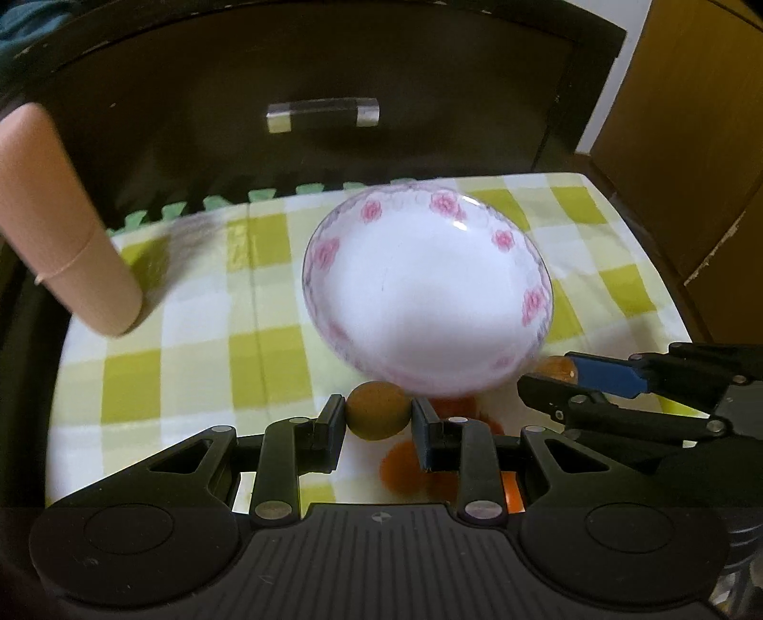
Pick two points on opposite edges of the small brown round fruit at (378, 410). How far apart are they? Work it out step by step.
Physical size ≈ 2.5 cm
Edges: (378, 381), (378, 440)
Apparent size = 440 - 381 = 59 px
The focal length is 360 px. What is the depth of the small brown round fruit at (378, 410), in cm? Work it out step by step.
Depth = focal length × physical size / apparent size = 360 × 2.5 / 59 = 15.3 cm
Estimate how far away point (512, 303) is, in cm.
26.1
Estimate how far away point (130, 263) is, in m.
0.262
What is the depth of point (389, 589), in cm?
4.1
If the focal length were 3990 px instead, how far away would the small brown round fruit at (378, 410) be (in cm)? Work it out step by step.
Depth = focal length × physical size / apparent size = 3990 × 2.5 / 59 = 169.1 cm
